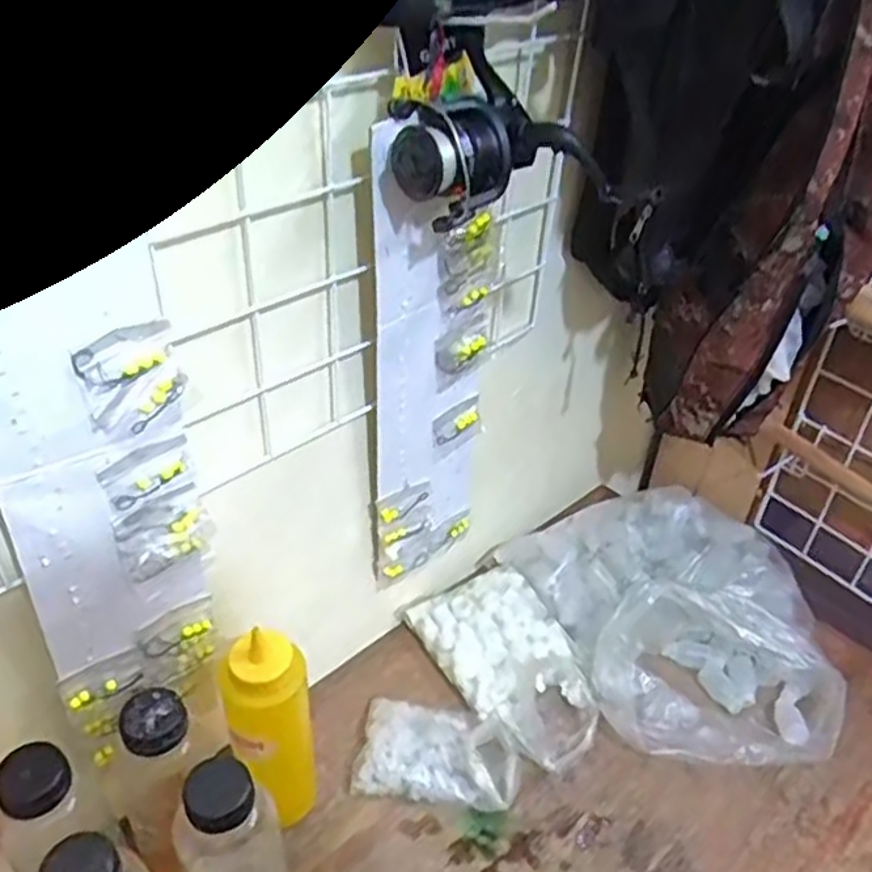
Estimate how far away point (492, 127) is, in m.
0.431
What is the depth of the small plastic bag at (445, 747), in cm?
69.2
